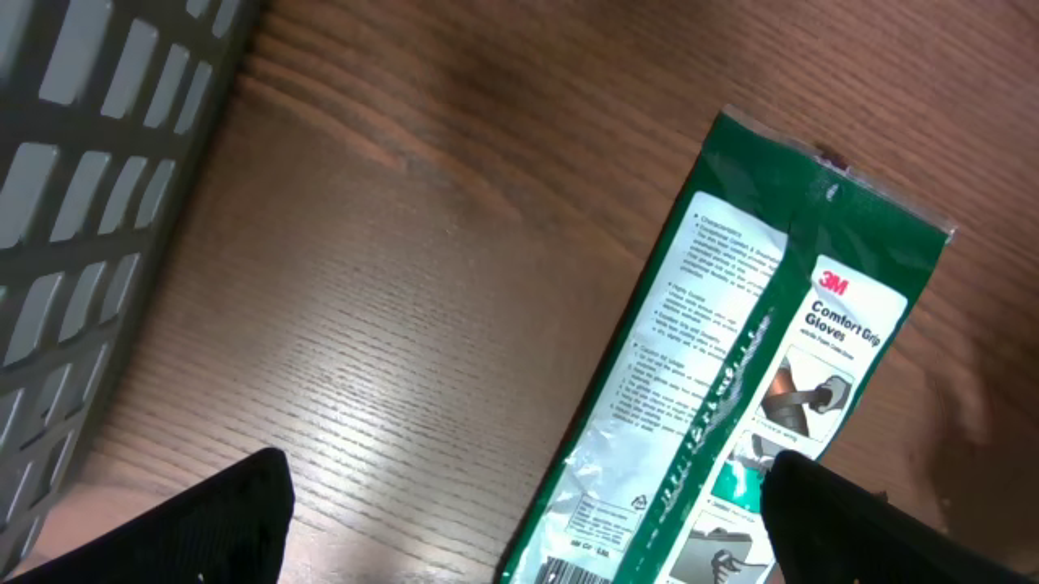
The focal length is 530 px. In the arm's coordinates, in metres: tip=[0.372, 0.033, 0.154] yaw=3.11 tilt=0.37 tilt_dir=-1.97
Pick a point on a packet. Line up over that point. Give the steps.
Packet: pixel (791, 261)
Going straight down, the gripper lands at: (474, 325)
Gap right in the image ≈ 0.152 m
Gap up in the image ≈ 0.033 m
Image right, in the arm's axes = (cos(yaw), sin(yaw)) = (cos(3.11), sin(3.11)) = (-1.000, 0.032)
Image up, in the arm's axes = (-sin(yaw), cos(yaw)) = (-0.032, -1.000)
Move = gap right × image right + gap up × image up = 0.152 × (-1.000, 0.032) + 0.033 × (-0.032, -1.000) = (-0.153, -0.028) m
New position = tip + move = (0.372, 0.033) + (-0.153, -0.028) = (0.219, 0.005) m
Distance to move = √((-0.153)² + (-0.028)²) = 0.156 m
Lined up before the move (within 0.02 m)? 0.156 ≥ 0.02, so no
